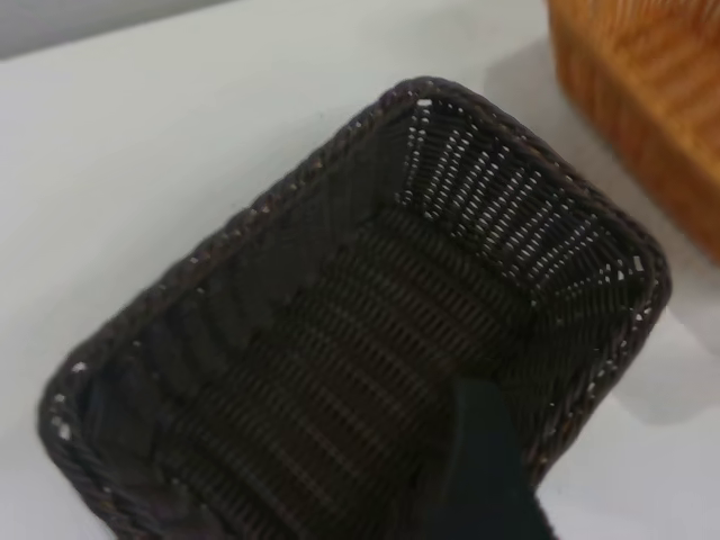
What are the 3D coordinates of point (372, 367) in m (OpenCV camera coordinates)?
(0.004, 0.056, 0.429)

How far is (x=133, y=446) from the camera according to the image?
36.7 cm

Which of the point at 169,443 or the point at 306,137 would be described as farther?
the point at 306,137

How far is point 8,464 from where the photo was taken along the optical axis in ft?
1.296

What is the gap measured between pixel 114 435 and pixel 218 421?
0.072m

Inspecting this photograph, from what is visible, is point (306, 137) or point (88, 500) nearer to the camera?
point (88, 500)

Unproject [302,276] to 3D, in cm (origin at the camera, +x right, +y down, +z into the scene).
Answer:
(-4.2, -0.1, 44.8)

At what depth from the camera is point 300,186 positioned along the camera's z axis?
1.276 feet

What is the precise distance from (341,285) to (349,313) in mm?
22

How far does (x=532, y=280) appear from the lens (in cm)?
46.5

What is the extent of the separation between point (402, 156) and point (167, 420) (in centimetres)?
22.4

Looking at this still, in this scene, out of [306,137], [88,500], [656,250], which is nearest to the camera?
[88,500]

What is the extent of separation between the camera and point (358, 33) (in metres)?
0.610

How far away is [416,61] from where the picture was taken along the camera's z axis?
0.603m

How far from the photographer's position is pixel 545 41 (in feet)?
2.087

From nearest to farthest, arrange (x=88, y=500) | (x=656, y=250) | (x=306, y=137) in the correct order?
(x=88, y=500)
(x=656, y=250)
(x=306, y=137)

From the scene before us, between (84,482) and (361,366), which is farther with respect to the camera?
(361,366)

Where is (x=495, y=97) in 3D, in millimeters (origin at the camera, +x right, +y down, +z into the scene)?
(110, -155, 594)

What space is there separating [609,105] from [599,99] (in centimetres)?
1.3

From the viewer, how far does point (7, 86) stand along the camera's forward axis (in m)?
0.528

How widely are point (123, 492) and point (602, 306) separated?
0.278 meters

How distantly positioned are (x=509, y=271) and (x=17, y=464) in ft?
1.066

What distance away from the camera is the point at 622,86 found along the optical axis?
18.36 inches
